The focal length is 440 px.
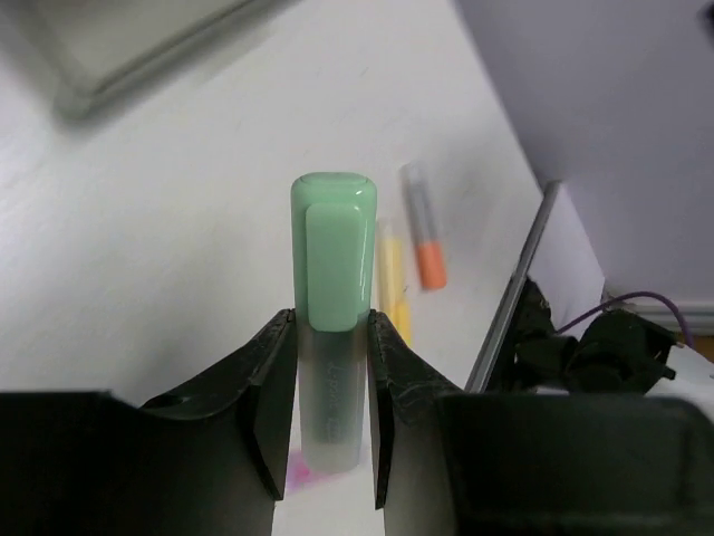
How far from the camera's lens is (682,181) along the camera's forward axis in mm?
563

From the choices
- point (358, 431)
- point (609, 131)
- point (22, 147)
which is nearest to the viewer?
point (358, 431)

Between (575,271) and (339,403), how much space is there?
2.029 feet

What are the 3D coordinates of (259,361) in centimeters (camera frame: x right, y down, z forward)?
(-2.0, 2.0, 9.7)

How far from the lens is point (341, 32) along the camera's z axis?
364mm

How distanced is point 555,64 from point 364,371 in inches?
20.85

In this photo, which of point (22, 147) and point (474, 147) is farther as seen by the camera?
point (474, 147)

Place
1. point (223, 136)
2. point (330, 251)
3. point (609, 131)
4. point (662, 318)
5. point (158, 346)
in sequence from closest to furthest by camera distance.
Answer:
1. point (330, 251)
2. point (158, 346)
3. point (223, 136)
4. point (609, 131)
5. point (662, 318)

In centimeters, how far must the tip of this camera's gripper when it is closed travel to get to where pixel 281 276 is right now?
16.5

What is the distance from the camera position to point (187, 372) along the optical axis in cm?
25.9

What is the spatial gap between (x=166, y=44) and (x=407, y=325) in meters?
0.267

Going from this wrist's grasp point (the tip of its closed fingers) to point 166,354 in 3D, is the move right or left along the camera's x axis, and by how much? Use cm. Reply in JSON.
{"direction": "left", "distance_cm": 10.0}

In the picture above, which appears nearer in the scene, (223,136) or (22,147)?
(22,147)

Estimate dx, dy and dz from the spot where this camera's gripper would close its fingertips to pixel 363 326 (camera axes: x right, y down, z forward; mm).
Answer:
(10, 0, -13)

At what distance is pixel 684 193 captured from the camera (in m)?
0.574

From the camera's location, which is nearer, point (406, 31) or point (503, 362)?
point (406, 31)

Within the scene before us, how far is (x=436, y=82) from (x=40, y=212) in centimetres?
38.0

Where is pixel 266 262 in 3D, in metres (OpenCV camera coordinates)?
(-0.057, -0.006, 0.301)

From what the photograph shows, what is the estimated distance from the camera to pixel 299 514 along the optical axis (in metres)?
0.306

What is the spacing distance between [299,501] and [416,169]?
0.297 metres

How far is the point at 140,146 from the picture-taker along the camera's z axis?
24.9 centimetres

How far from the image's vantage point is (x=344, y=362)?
0.463ft

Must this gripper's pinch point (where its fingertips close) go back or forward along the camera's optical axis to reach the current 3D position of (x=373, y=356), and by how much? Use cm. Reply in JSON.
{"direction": "back", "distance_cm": 4.6}

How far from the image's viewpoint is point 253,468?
0.079 m

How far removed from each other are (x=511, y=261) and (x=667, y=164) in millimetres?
245

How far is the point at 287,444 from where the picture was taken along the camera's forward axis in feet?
0.389

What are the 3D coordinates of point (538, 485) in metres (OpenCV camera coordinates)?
(0.013, 0.015, 0.030)
